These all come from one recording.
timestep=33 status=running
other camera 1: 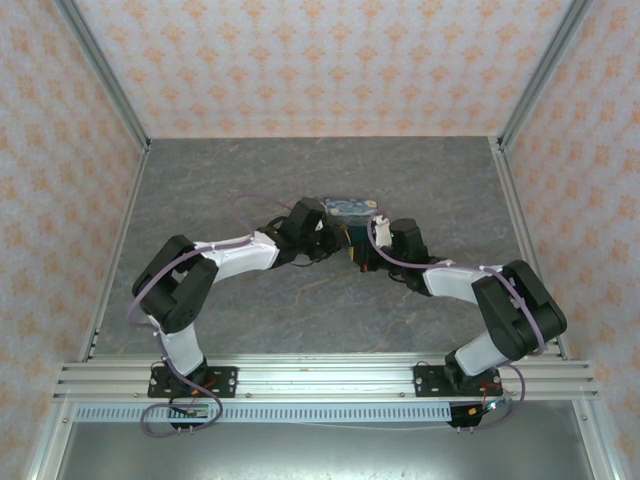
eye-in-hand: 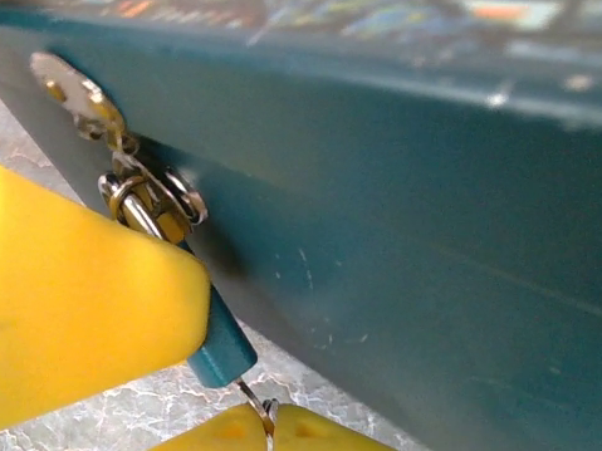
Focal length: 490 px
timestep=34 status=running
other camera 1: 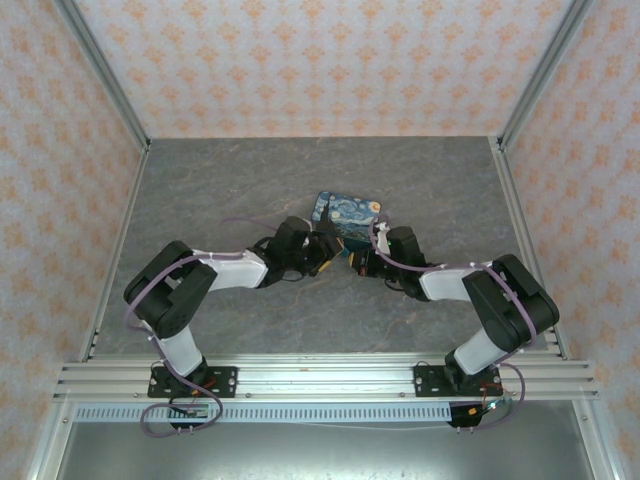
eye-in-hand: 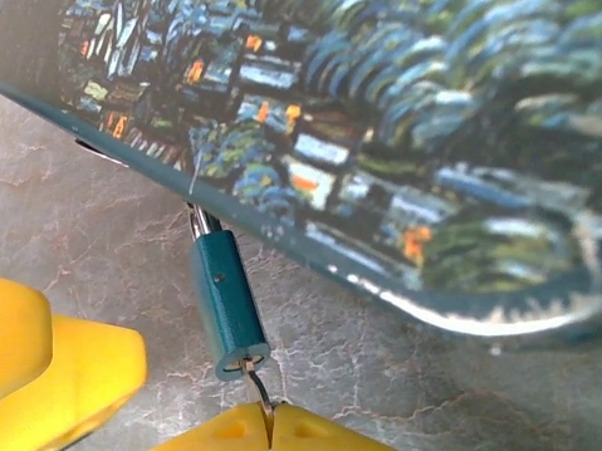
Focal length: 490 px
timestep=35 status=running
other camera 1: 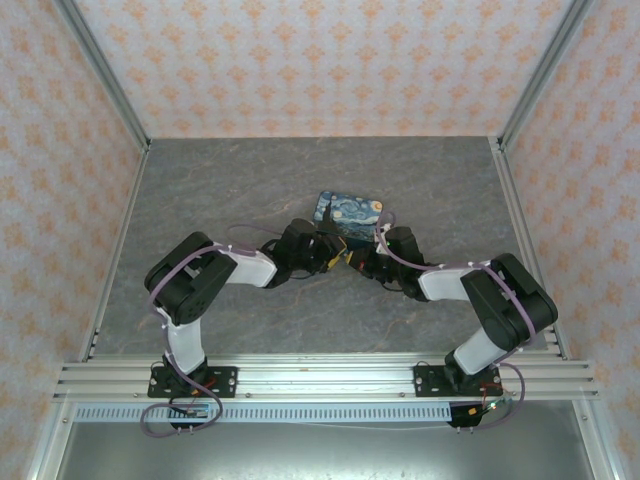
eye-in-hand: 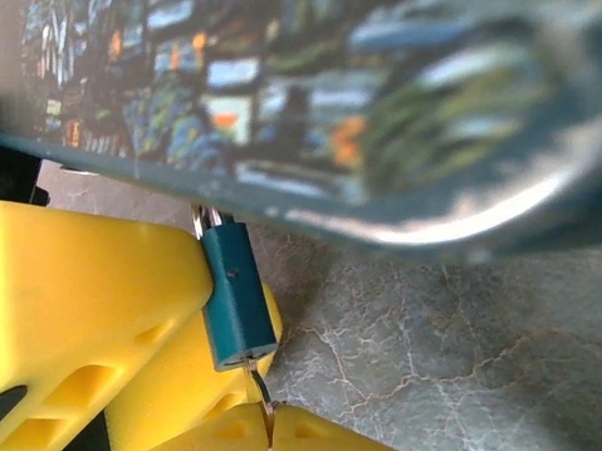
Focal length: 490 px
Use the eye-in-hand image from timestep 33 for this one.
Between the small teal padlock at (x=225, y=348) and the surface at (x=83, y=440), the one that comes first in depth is the small teal padlock at (x=225, y=348).
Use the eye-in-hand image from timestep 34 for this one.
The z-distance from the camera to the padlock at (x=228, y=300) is 9.0 centimeters.
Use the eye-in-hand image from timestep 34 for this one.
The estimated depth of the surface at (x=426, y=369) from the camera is 11.2 centimeters.
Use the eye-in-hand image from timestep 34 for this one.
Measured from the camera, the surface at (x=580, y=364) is 9.4 centimeters away.
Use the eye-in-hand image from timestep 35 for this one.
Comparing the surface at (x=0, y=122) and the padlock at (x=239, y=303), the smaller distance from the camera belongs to the padlock at (x=239, y=303).
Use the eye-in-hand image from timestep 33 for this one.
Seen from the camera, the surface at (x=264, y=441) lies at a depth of 7.5 centimeters.
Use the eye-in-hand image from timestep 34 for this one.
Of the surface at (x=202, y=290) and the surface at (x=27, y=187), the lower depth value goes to the surface at (x=202, y=290).
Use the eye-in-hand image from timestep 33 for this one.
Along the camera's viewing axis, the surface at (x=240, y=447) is 7.2 centimeters out.
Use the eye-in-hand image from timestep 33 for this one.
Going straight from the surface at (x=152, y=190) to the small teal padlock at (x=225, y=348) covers 3.0 centimeters.
